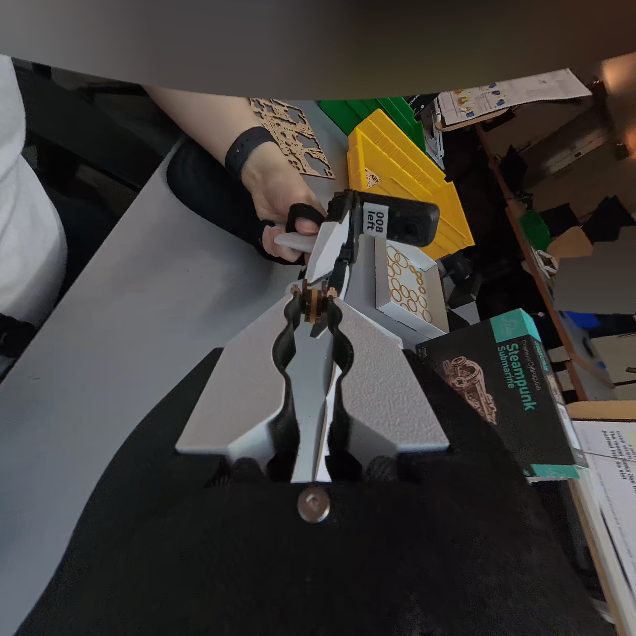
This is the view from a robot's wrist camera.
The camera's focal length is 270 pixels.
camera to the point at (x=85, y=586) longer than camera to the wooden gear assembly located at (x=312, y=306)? no
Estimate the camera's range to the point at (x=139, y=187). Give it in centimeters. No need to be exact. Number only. 39
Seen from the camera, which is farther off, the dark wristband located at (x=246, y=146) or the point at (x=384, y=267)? point at (x=384, y=267)
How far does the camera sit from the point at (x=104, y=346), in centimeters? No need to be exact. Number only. 22
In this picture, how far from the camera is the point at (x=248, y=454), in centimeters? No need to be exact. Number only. 7
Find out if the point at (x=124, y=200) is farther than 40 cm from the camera yes
